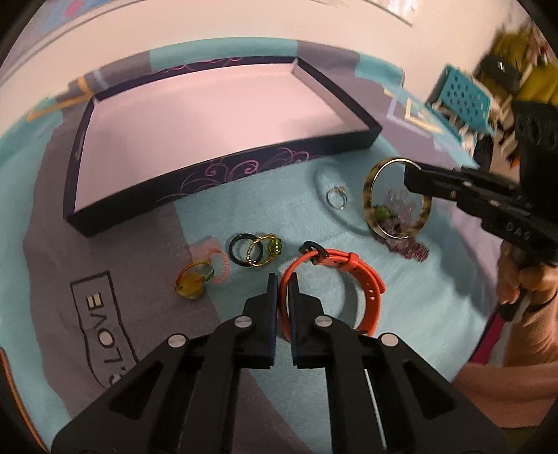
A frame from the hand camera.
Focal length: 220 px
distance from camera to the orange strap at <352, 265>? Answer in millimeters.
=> about 127 millimeters
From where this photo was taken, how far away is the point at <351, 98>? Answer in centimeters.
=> about 21.5 centimeters
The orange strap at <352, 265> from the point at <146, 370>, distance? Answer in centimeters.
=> about 12.1 centimeters
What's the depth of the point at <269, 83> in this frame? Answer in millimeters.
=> about 244 millimeters
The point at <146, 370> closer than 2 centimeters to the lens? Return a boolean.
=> false
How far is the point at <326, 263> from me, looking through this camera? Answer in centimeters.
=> about 13.2 centimeters
